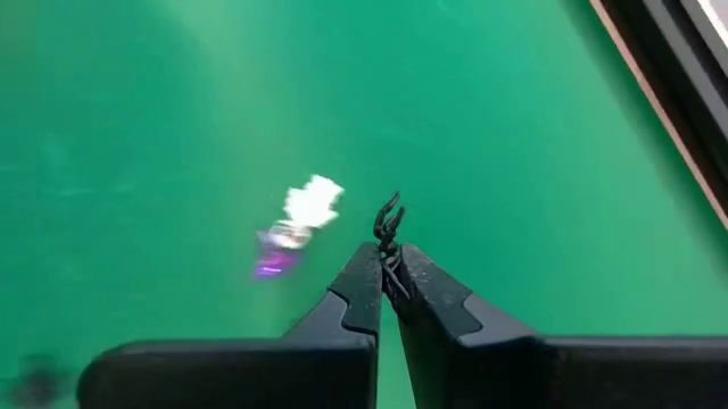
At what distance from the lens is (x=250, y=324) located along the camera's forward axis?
173 mm

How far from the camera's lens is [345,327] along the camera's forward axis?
0.061 meters

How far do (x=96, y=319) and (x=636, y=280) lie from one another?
25.3 centimetres

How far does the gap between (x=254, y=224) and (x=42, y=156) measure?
4.72 inches

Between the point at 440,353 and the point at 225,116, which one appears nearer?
the point at 440,353

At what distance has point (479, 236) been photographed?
6.62 inches

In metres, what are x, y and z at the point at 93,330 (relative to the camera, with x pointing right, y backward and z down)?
(-0.131, -0.179, 0.062)

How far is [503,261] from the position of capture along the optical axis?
0.546 ft

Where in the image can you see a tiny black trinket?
[388,219]

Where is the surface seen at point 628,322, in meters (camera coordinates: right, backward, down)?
(0.117, -0.160, 0.052)

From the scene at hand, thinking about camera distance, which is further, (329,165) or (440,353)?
(329,165)

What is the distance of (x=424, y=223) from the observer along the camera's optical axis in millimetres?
171

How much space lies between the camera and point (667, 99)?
0.542ft

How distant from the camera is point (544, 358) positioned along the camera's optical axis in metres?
0.036

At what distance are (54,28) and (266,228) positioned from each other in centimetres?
16.1

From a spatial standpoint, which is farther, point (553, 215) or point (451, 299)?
point (553, 215)

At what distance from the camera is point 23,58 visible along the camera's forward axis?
19.6 centimetres

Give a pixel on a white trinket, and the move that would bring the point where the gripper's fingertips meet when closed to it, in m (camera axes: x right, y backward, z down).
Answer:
[313, 203], offset (-0.033, -0.062, -0.018)

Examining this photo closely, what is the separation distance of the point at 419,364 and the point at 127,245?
164 mm
